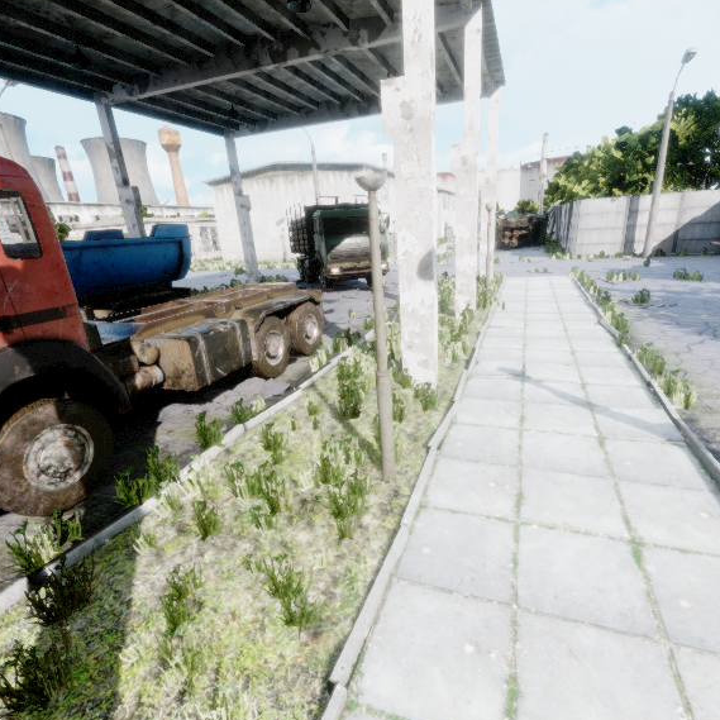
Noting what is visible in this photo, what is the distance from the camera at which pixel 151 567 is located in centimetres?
378

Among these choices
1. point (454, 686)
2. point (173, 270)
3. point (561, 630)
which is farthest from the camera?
point (173, 270)

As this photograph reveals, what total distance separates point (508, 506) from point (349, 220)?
1867 centimetres

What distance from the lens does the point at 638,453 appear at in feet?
15.9

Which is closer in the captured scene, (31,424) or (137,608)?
(137,608)

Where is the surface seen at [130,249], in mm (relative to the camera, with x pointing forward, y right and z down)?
(10989, -5974, -2857)

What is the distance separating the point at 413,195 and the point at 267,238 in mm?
37177

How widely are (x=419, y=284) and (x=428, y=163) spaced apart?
1.81 meters

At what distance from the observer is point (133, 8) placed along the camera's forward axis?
1051 cm

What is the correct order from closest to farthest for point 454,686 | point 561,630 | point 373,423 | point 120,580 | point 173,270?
point 454,686
point 561,630
point 120,580
point 373,423
point 173,270

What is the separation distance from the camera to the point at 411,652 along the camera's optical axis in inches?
109

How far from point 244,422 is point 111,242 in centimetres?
709

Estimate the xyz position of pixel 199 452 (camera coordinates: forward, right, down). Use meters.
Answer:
(5.79, -2.26, 1.32)

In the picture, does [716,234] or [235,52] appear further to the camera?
[716,234]

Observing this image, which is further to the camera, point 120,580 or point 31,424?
point 31,424

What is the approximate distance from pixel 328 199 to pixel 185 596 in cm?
3790

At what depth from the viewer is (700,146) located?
2410 centimetres

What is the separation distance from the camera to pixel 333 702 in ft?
7.85

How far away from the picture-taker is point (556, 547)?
3557mm

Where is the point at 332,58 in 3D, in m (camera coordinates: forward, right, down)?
(13.55, -0.87, -9.75)

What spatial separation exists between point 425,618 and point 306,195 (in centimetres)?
3941

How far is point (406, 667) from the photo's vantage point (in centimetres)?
268

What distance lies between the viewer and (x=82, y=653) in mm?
3021
